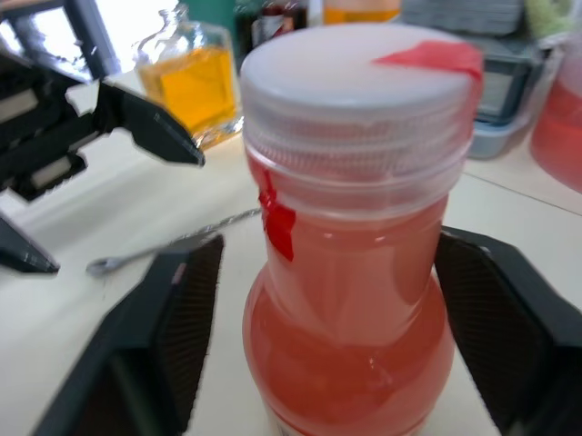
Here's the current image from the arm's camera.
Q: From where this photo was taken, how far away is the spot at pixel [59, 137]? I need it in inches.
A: About 7.7in
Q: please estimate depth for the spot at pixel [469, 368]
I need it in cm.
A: About 7.8cm
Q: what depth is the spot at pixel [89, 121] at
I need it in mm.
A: About 205mm
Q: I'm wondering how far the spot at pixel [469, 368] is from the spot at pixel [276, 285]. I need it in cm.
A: About 4.8cm
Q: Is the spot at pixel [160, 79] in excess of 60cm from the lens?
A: No
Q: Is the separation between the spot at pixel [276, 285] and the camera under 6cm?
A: No
